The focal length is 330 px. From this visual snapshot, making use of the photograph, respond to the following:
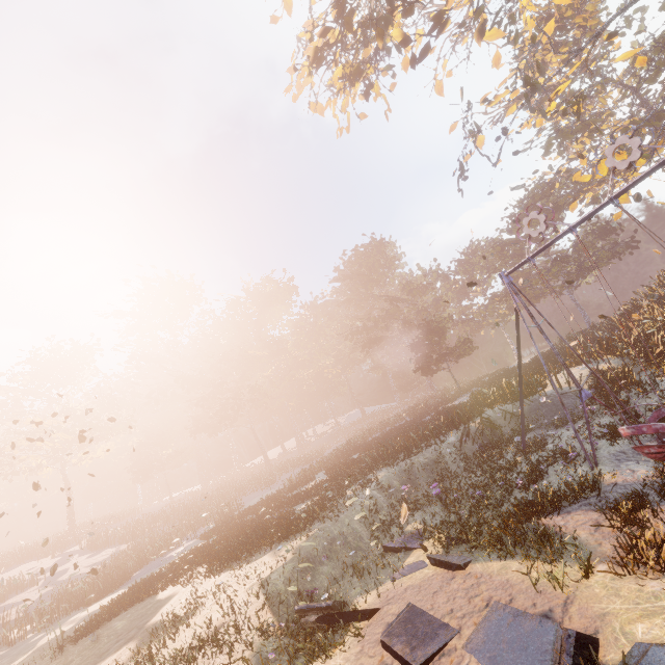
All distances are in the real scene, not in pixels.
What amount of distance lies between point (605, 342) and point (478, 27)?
1745 cm

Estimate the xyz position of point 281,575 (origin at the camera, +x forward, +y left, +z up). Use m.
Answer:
(10.03, 1.55, -7.32)

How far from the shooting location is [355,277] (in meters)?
52.7

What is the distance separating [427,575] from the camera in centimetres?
811

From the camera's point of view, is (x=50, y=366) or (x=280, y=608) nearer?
(x=280, y=608)

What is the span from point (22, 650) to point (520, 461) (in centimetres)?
2545

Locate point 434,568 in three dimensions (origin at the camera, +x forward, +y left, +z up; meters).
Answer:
(8.22, -2.53, -5.84)

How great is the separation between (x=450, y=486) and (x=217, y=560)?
10436 millimetres

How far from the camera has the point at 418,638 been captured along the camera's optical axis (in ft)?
20.1

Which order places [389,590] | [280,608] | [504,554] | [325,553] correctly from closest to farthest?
[504,554] → [389,590] → [280,608] → [325,553]

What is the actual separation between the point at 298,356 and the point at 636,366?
5254 cm

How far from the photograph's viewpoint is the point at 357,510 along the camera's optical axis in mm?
12828

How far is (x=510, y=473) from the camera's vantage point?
11.8 meters

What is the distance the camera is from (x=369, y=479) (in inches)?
625

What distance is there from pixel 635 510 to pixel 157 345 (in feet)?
245

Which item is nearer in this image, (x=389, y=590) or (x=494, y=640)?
(x=494, y=640)

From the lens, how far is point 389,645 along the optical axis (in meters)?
6.24

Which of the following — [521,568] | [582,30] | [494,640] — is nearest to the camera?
[494,640]

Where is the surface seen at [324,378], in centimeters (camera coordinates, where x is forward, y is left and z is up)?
(7969, 187, -1108)

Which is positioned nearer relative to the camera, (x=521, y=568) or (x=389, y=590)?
(x=521, y=568)

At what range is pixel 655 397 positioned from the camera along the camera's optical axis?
11.8m

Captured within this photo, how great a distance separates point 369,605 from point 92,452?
2318 inches

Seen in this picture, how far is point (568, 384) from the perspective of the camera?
625 inches
